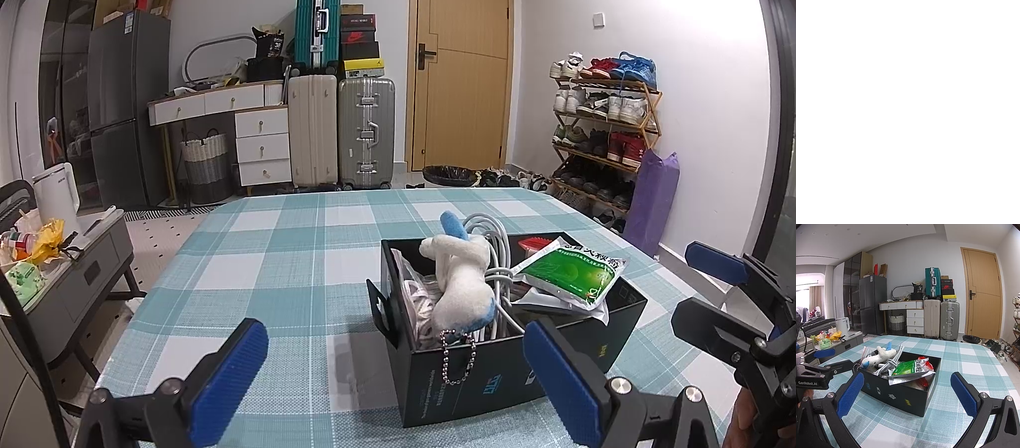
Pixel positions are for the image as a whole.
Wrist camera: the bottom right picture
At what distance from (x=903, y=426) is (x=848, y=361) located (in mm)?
151

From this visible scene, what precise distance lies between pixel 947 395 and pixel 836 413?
0.234 meters

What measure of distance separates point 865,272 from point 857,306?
985 millimetres

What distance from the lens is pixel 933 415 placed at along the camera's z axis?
15.5 cm

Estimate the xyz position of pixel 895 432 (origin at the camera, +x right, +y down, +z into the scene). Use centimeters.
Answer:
(-2.1, 16.1, 12.2)

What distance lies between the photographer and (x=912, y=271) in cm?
216.3

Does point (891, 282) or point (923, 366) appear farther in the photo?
point (891, 282)

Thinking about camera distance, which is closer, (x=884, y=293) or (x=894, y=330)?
(x=894, y=330)

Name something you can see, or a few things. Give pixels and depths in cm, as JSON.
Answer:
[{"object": "green packet", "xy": [911, 367], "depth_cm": 17.6}, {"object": "black open box", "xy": [902, 392], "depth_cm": 15.4}]

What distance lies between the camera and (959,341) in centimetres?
187.6

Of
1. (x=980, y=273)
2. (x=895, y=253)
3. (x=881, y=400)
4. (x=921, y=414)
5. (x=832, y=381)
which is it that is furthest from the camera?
(x=895, y=253)

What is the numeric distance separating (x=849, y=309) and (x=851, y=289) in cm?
61.1

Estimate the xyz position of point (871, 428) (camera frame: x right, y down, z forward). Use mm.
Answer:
(-66, 161, 124)

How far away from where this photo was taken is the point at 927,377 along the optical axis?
0.205 meters

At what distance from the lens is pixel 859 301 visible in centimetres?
248.2

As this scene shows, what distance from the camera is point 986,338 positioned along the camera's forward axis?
1.960 metres

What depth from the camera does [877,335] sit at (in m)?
2.390

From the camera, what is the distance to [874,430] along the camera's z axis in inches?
4.76
